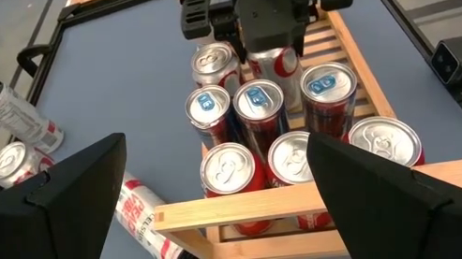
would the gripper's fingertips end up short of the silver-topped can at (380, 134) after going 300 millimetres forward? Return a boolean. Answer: False
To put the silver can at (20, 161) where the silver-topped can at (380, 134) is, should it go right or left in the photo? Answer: Right
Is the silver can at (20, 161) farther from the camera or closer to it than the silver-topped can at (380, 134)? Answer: Farther
